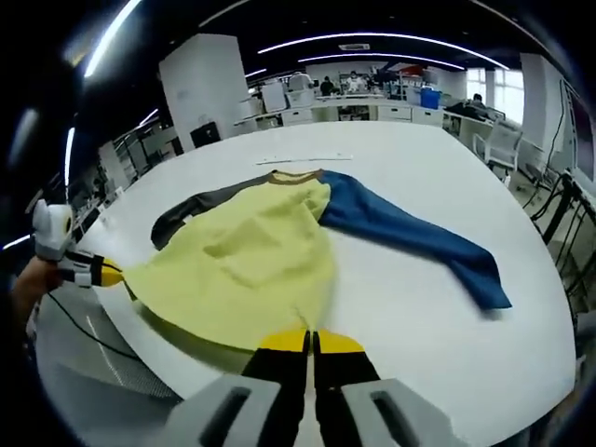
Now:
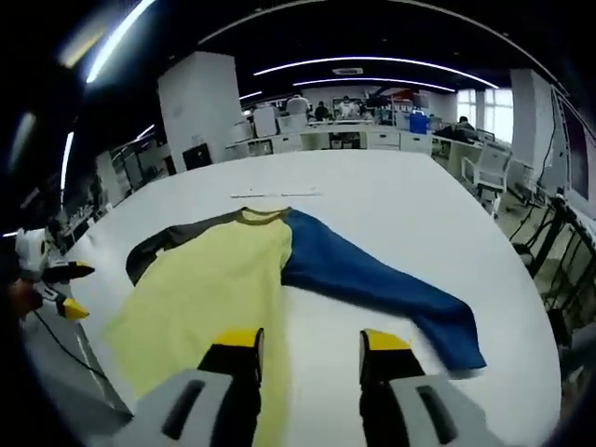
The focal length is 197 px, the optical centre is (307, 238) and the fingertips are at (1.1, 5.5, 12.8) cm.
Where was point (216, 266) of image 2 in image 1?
[255, 223]
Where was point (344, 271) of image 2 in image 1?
[381, 220]
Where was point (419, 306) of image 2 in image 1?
[451, 251]
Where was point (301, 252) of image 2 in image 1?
[340, 205]
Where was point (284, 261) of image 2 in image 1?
[321, 213]
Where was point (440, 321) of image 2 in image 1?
[469, 266]
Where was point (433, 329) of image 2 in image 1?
[464, 272]
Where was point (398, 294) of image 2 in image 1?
[430, 241]
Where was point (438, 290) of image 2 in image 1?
[464, 239]
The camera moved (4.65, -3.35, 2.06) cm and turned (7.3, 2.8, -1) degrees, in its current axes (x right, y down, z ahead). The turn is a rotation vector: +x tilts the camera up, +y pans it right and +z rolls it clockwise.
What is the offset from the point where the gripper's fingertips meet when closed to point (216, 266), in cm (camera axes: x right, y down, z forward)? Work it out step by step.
In image 1: (255, 223)
Lens distortion: too large to triangulate
Estimated depth ≈ 30.7 cm
Right of the camera ≈ -15.4 cm
Down from the camera ≈ 4.7 cm
Offset = (right, down, depth) − fingertips = (-15.4, 4.7, 30.7) − (1.1, 5.5, 12.8) = (-16.5, -0.8, 17.9) cm
Between the fingers? no
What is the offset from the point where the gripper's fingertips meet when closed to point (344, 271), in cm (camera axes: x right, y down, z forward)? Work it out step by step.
In image 1: (381, 220)
Lens distortion: too large to triangulate
Estimated depth ≈ 26.4 cm
Right of the camera = (x − centre x) × depth / focal length = (344 − 307) × 26.4 / 197 = 5.0 cm
Down from the camera = (y − centre y) × depth / focal length = (271 − 238) × 26.4 / 197 = 4.4 cm
Offset = (right, down, depth) − fingertips = (5.0, 4.4, 26.4) − (1.1, 5.5, 12.8) = (3.9, -1.1, 13.6) cm
Between the fingers? no
